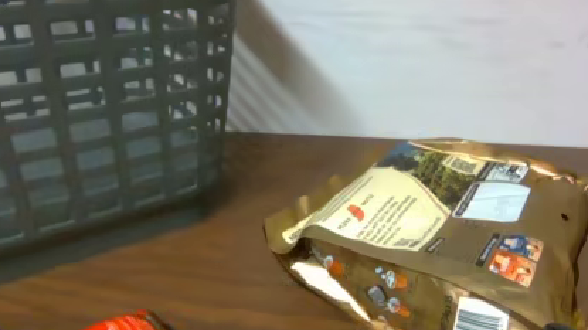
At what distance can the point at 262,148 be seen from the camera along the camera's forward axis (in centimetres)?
59.6

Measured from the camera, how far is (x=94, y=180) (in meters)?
0.351

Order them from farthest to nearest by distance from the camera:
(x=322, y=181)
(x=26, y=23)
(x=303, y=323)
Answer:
(x=322, y=181) > (x=303, y=323) > (x=26, y=23)

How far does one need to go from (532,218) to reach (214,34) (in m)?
0.269

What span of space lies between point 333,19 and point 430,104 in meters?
0.166

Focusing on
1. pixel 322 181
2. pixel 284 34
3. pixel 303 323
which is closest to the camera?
pixel 303 323

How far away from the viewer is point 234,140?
0.612m

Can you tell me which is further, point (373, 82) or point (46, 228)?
point (373, 82)

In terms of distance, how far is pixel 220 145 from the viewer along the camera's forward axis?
420mm

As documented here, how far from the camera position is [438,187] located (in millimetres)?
379

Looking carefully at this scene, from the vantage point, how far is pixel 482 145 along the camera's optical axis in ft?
1.477

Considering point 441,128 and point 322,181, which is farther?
point 441,128

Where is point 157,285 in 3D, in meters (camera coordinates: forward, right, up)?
(0.354, -0.108, -0.095)

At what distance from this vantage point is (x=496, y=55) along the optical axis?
579mm

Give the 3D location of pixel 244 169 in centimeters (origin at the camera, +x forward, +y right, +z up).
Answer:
(54.0, -5.9, -0.6)

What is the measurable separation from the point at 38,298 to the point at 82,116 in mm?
144

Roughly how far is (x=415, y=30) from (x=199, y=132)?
1.046ft

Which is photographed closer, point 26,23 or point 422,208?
point 26,23

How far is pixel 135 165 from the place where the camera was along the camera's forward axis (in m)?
0.364

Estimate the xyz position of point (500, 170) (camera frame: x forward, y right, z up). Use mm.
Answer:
(400, 177, -5)

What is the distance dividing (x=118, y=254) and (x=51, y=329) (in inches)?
3.53

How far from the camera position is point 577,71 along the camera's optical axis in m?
0.582

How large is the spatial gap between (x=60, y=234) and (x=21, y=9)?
17.4 centimetres
